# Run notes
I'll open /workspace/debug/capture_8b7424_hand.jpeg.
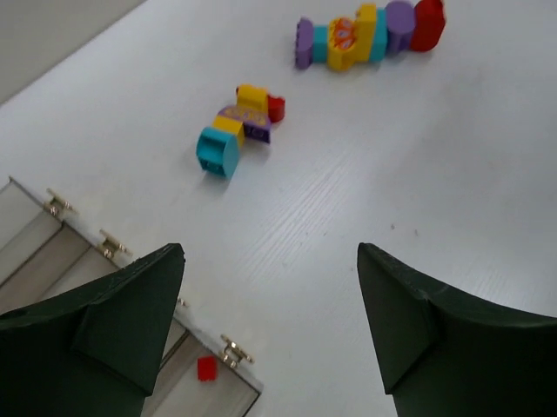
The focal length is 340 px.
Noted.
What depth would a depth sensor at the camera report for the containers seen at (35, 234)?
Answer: Around 38.0 centimetres
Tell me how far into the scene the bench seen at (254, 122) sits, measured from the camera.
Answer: Around 38.4 centimetres
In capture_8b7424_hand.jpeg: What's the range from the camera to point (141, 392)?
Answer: Around 10.7 centimetres
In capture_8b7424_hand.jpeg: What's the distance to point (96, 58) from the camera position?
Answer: Around 47.2 centimetres
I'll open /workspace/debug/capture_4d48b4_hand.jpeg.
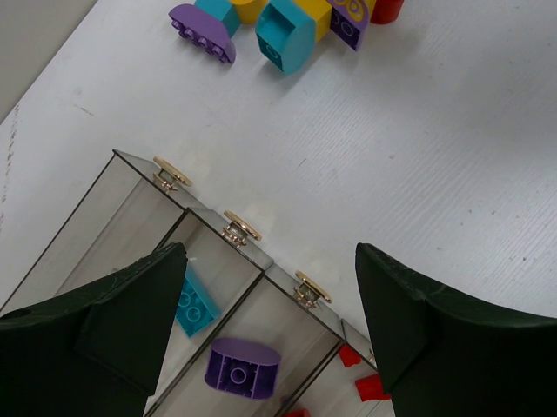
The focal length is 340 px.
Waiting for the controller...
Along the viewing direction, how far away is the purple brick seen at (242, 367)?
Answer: Around 28.2 centimetres
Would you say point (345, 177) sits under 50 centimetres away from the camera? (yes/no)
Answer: Yes
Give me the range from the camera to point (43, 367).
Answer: Around 6.2 centimetres
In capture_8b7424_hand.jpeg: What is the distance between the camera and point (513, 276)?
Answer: Around 37.3 centimetres
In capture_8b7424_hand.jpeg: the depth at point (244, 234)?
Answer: Around 38.5 centimetres
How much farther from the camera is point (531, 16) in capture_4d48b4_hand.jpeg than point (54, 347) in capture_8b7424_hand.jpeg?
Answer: 23.5 centimetres
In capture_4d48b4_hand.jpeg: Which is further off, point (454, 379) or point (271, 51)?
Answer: Point (271, 51)
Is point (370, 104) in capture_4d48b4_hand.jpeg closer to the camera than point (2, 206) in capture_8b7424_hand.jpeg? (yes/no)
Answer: Yes
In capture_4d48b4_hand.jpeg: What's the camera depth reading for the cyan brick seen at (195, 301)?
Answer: Around 31.1 centimetres
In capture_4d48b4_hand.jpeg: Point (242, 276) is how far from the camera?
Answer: Around 32.7 centimetres
